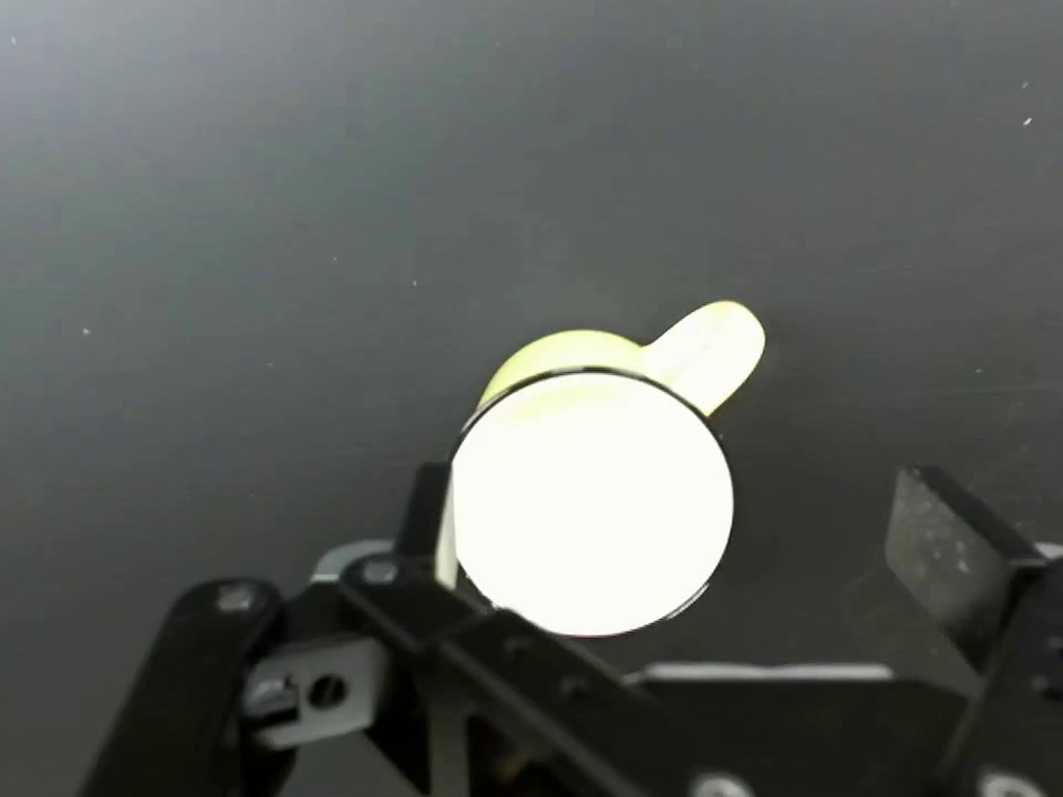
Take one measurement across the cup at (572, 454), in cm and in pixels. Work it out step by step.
Actual span ~ 8.4 cm
Edge pixels: (462, 435), (732, 483)
Apparent span = sqrt((732 - 462)**2 + (483 - 435)**2) = 274 px
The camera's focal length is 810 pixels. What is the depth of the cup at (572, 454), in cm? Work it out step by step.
Distance from the camera = focal length * actual span / apparent span = 810 * 8.4 / 274 = 24.8 cm
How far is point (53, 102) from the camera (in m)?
0.31
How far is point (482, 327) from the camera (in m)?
0.33
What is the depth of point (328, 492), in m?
0.35
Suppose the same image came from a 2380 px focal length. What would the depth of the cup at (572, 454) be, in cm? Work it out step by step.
Distance from the camera = focal length * actual span / apparent span = 2380 * 8.4 / 274 = 73.0 cm
